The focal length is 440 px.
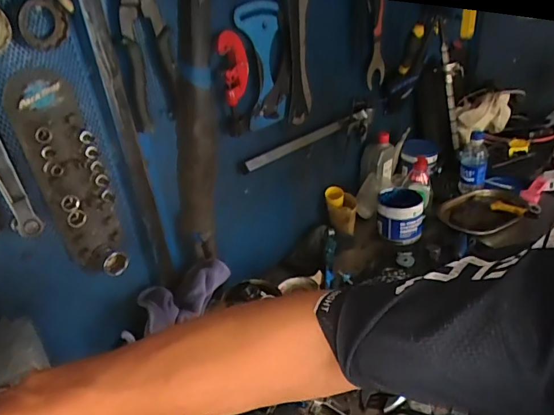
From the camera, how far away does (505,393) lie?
260 millimetres

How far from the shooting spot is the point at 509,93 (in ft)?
3.864

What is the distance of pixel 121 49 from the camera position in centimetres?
53.1

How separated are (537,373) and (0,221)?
1.639ft

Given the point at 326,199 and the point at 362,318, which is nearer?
the point at 362,318

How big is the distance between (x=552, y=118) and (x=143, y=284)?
119.4cm

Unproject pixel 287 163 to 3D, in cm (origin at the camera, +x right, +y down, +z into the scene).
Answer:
(2.0, -8.4, 83.4)

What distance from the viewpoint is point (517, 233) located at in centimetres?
96.2

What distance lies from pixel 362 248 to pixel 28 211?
0.658 metres

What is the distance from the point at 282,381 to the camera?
0.335 m

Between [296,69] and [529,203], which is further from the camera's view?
[529,203]

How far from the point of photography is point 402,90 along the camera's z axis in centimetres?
107.9

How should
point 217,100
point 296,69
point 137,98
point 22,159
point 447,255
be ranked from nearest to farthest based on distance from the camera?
point 22,159 → point 137,98 → point 217,100 → point 296,69 → point 447,255

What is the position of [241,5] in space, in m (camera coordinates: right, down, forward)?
(-0.055, -0.321, 0.706)

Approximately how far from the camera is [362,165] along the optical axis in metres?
1.106

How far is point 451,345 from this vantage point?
0.860 feet

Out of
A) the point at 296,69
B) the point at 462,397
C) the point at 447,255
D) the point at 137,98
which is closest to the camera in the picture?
the point at 462,397

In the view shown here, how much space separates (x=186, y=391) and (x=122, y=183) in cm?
34.0

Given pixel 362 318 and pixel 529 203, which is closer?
pixel 362 318

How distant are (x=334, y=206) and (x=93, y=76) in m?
0.576

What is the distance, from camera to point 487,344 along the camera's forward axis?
25.2cm

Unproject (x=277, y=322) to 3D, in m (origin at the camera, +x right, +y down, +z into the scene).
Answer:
(0.001, 0.086, 0.327)

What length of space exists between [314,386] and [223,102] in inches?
18.75
